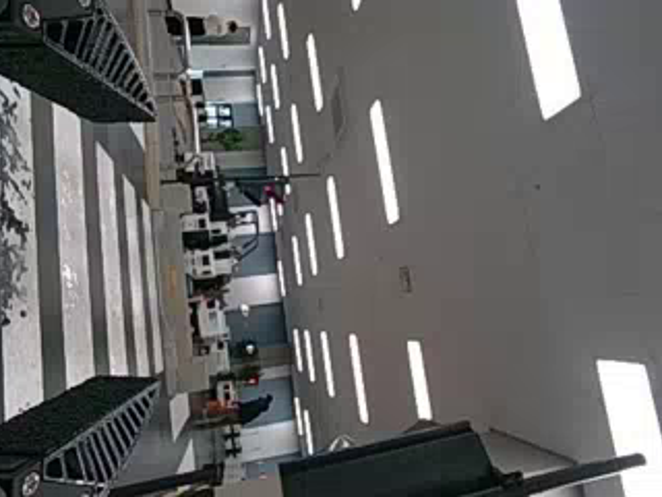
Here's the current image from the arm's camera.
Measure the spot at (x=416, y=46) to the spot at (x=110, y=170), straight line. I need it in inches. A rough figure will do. About 121 inches
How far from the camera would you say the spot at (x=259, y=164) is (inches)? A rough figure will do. About 531 inches
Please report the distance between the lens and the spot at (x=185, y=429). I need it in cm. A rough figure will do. About 716 centimeters
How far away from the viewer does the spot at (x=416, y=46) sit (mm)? About 3637 millimeters
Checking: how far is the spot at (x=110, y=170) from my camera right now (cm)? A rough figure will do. About 434 centimeters
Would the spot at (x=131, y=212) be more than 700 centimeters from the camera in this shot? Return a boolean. False
